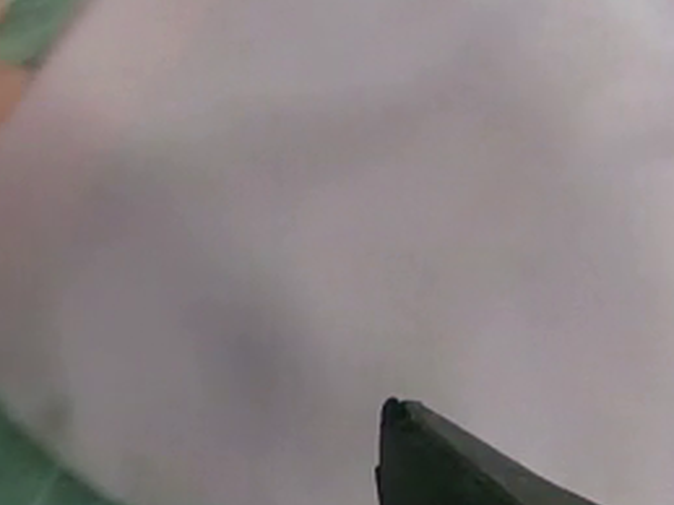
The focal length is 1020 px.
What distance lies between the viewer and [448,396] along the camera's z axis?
0.23m

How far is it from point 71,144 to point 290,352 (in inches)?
2.45

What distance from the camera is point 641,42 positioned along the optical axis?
0.23 metres

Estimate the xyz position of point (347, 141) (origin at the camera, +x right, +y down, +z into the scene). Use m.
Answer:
(0.001, -0.022, 0.205)

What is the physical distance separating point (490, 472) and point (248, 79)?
103mm

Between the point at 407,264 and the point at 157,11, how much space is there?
0.240 feet

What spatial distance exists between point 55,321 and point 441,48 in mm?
92

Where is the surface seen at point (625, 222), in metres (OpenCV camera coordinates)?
(0.062, -0.006, 0.238)

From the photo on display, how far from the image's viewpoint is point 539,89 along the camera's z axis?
0.725ft

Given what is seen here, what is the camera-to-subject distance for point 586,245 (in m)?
0.23

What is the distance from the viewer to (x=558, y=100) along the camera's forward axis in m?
0.22

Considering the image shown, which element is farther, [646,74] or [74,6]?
[646,74]

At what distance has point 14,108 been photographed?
0.573 feet

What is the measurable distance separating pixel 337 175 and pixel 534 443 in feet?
0.27

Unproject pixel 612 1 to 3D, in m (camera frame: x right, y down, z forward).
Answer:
(0.055, -0.051, 0.224)

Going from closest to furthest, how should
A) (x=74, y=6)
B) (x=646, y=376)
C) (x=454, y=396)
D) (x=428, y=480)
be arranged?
(x=428, y=480) → (x=74, y=6) → (x=454, y=396) → (x=646, y=376)

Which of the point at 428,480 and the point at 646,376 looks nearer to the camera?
the point at 428,480

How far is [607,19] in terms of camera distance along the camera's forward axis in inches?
8.83

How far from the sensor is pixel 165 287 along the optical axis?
19.5 centimetres

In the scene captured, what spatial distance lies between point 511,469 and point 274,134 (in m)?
0.10

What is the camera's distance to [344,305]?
0.698ft

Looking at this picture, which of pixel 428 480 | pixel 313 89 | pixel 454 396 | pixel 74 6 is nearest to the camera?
pixel 428 480

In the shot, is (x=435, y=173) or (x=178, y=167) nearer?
(x=178, y=167)
